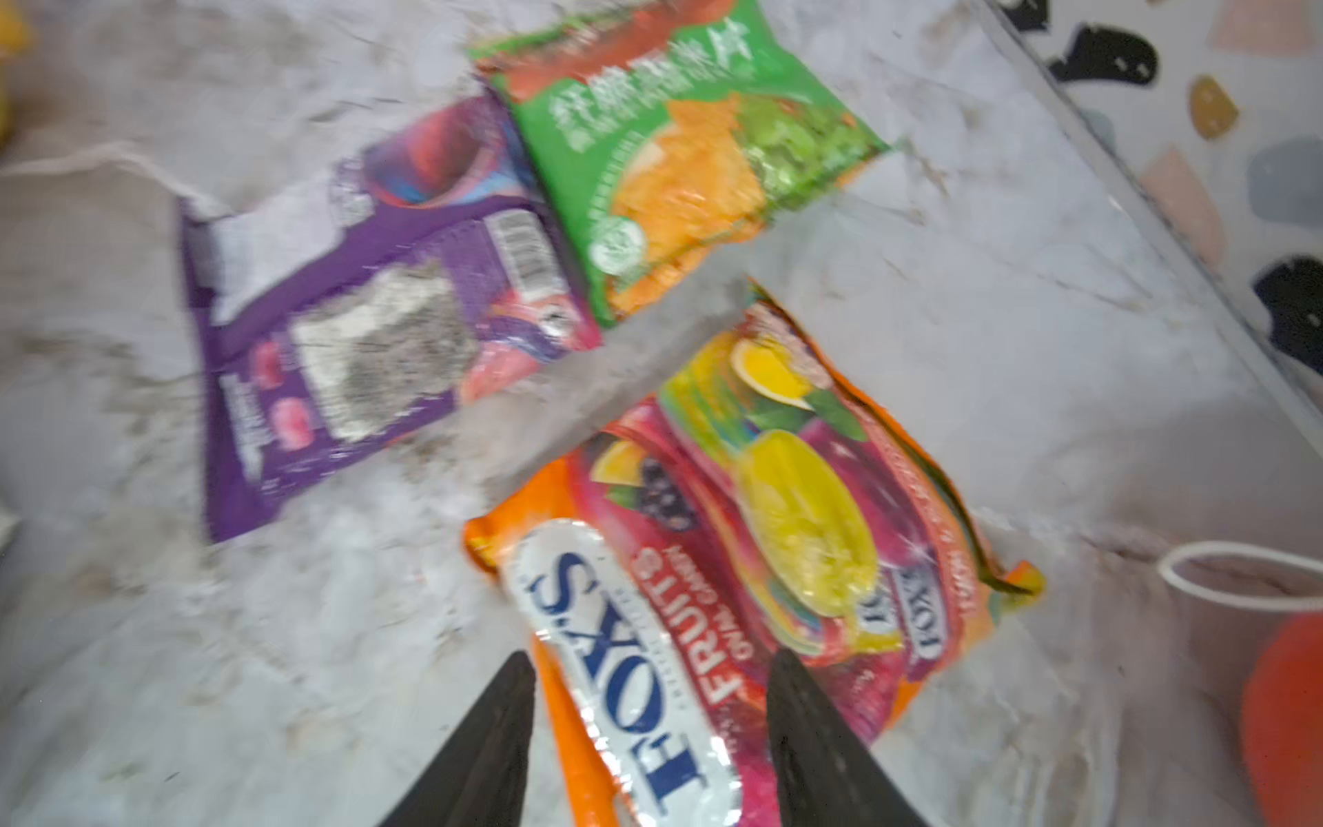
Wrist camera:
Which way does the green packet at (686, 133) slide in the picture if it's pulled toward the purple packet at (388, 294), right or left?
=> Left.
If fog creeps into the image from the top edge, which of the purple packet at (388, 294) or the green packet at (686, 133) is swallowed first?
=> The green packet.
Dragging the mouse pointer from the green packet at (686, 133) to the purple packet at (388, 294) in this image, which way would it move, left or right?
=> Left.
